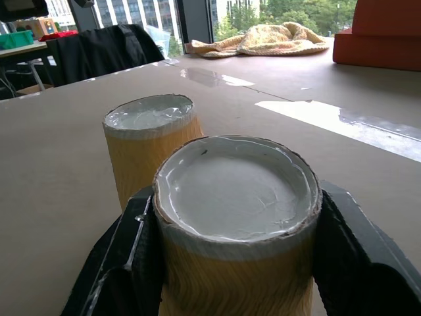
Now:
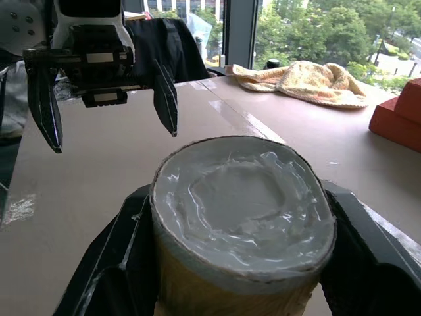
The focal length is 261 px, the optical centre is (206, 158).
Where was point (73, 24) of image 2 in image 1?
out of view
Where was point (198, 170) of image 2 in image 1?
moved
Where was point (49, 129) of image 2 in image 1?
out of view
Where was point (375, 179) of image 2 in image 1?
[349, 90]
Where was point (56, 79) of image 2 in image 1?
out of view
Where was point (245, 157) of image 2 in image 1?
moved
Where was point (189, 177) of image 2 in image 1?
moved
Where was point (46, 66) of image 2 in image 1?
out of view
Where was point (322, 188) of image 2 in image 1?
on the gripper
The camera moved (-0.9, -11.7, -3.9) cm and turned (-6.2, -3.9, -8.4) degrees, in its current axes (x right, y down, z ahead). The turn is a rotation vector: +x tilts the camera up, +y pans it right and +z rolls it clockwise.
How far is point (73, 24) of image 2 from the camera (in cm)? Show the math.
Same point in image 1: out of view, so can't triangulate
Depth by eye ≈ 18.8 cm
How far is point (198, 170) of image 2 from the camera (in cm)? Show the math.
Same point in image 1: it moved, so can't triangulate
Depth by eye ≈ 8.0 cm
